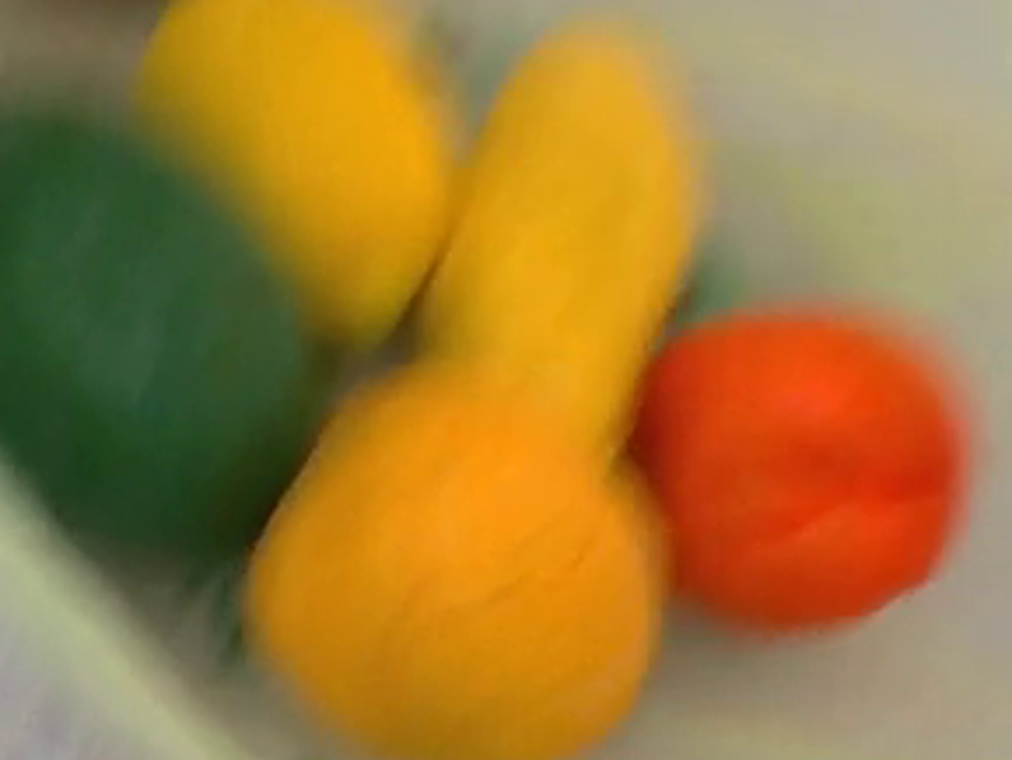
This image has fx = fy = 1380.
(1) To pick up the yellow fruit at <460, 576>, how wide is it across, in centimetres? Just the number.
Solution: 7.3
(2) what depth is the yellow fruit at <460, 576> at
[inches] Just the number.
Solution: 8.9
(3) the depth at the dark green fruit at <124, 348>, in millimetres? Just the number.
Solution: 224
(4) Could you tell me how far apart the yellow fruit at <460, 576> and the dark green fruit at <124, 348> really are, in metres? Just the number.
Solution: 0.066
